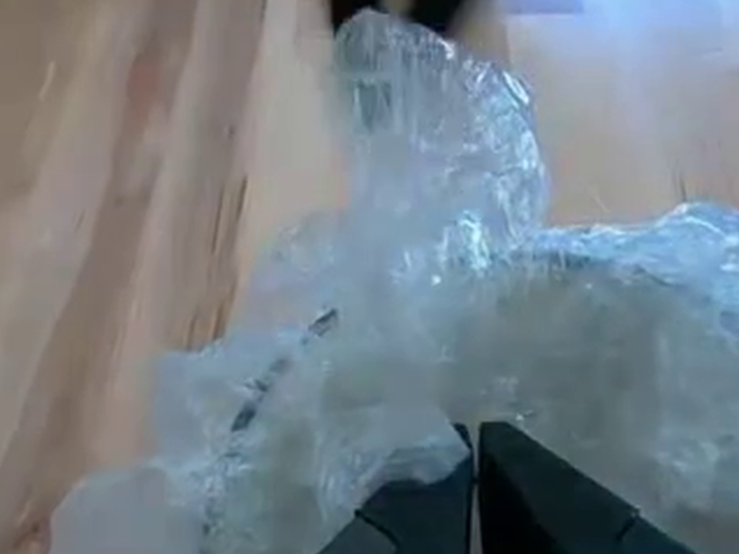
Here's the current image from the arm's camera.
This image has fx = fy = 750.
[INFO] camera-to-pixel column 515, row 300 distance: 12.1 centimeters.
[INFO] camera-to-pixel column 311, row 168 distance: 27.0 centimeters.
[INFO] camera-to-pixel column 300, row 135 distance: 27.9 centimeters.
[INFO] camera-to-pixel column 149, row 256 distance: 25.2 centimeters.
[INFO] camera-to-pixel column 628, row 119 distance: 27.3 centimeters.
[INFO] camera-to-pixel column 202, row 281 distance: 24.5 centimeters.
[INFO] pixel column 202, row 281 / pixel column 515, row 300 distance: 14.6 centimeters.
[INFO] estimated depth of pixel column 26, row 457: 21.5 centimeters.
